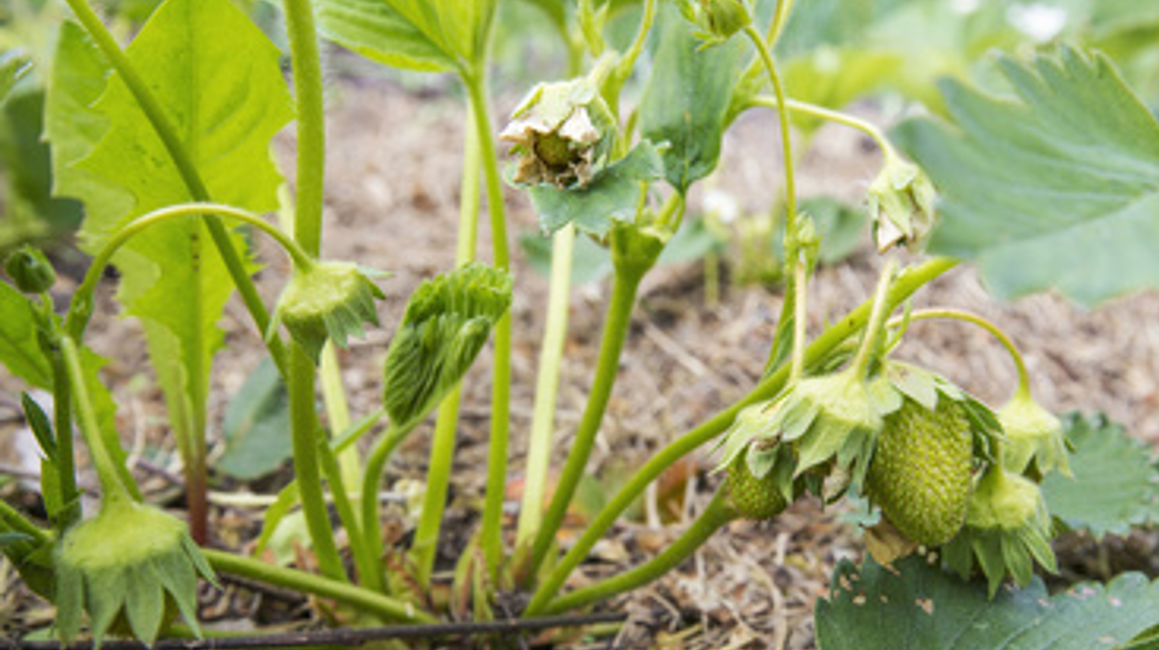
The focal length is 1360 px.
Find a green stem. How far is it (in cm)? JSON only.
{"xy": [500, 345], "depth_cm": 24.3}
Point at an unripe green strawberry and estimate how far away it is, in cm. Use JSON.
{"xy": [923, 471], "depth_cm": 19.3}
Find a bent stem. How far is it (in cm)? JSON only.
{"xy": [718, 427], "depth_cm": 21.6}
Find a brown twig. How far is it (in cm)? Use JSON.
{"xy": [323, 638], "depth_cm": 22.3}
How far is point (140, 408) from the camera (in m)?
0.325
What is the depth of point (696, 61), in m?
0.221
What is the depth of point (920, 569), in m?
0.223
